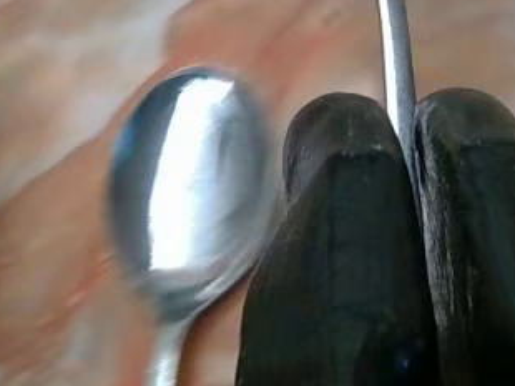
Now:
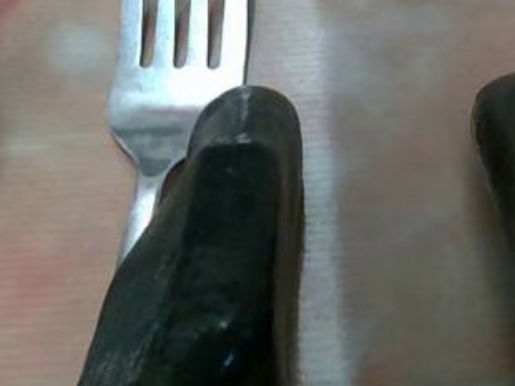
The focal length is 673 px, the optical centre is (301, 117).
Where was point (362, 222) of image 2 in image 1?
out of view
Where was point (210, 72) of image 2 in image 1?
moved
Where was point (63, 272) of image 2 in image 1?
hidden
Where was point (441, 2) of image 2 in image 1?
out of view
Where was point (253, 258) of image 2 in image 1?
on the gripper
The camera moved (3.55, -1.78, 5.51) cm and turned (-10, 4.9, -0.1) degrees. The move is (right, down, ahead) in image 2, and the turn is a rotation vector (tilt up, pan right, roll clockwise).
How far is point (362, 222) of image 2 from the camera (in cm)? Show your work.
Same point in image 1: out of view, so can't triangulate
Depth by eye ≈ 10.2 cm
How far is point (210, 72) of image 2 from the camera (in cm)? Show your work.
Same point in image 1: it moved, so can't triangulate
Depth by eye ≈ 11.8 cm
